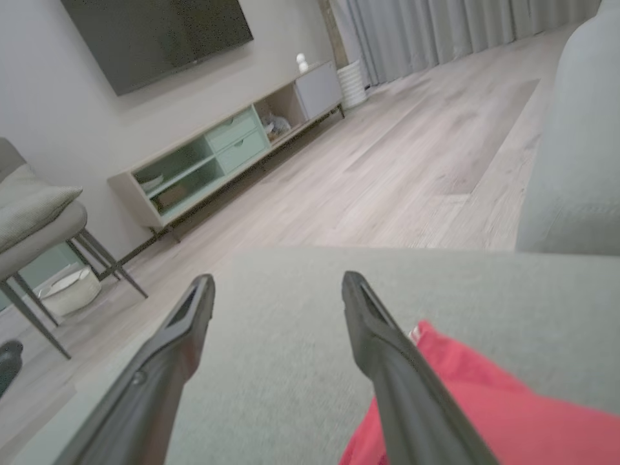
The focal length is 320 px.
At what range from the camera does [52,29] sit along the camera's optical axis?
1.670m

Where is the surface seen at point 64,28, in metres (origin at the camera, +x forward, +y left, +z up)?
(1.713, 1.397, 1.180)

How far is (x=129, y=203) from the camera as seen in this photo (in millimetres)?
1914

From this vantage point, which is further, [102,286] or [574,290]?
[102,286]

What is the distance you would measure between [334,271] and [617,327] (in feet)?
0.783

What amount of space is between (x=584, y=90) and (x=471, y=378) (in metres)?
0.658

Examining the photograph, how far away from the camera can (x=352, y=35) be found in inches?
139.86

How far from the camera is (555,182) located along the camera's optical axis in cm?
43.3

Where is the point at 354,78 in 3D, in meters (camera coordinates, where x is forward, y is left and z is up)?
(3.061, -0.398, 1.399)

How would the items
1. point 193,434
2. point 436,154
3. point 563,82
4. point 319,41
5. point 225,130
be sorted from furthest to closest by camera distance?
point 319,41 > point 225,130 > point 436,154 > point 563,82 > point 193,434

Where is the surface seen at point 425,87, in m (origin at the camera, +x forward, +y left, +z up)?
(2.731, -0.911, 1.154)

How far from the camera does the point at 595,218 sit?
1.220 ft

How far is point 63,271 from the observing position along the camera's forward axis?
6.352ft

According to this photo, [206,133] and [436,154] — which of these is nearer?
[436,154]

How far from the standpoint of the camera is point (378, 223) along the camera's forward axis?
3.870 feet

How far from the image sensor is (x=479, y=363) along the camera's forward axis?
0.588ft

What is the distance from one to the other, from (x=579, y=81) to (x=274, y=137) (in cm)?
211.9

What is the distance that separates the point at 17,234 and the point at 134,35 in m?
1.411

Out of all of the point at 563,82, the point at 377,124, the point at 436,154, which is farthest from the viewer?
the point at 377,124

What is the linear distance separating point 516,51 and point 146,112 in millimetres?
2674

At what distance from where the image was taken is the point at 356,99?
313.7cm

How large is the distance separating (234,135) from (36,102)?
1.130 m
